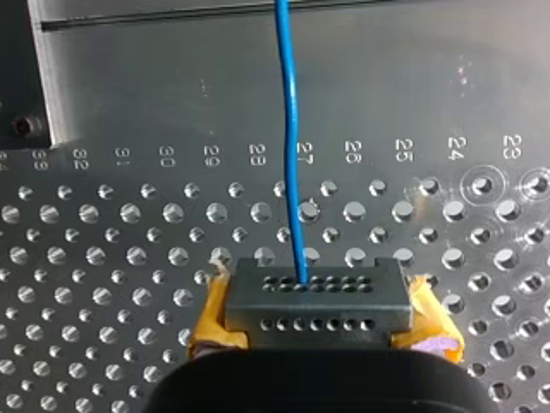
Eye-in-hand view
Q: How far does point x=98, y=226 lie from the point of view of this shot? Tell me briefly.
A: I'd estimate 24 cm.
Q: Tell me the distance between the camera and point x=433, y=133. Tell me briefly.
A: Depth: 20 cm.
Q: between point x=281, y=126 and point x=69, y=212 which is further from camera
Tell me briefly.
A: That would be point x=69, y=212.
Q: Camera-to-point x=378, y=26 range? Tell me briefly.
A: Around 19 cm.
Q: Quick one: point x=28, y=291 nearer the lens than point x=363, y=184?
A: no
